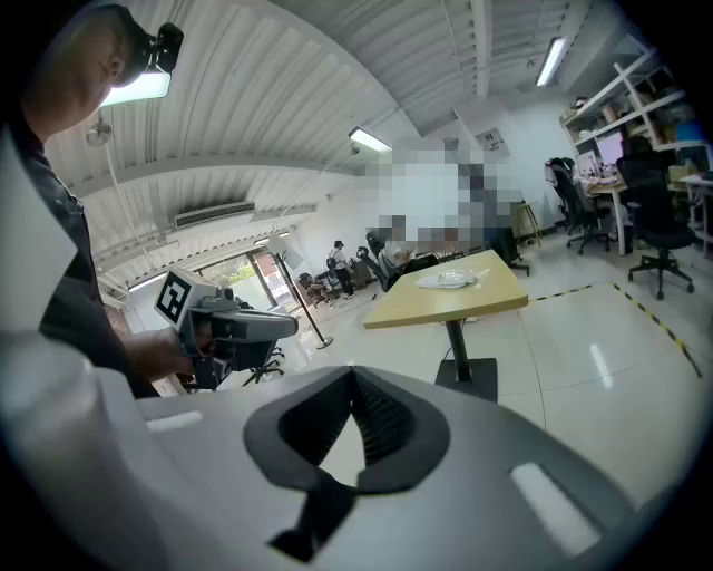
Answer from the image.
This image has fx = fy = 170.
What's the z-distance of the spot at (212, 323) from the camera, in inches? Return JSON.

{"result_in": 6.4}

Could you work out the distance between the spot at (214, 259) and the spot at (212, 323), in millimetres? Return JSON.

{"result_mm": 5663}

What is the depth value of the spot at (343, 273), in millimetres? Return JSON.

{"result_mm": 4418}

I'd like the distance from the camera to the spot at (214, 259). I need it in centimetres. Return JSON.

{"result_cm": 410.6}

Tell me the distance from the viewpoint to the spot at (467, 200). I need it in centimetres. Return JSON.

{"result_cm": 283.5}

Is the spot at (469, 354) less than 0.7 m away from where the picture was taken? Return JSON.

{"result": false}

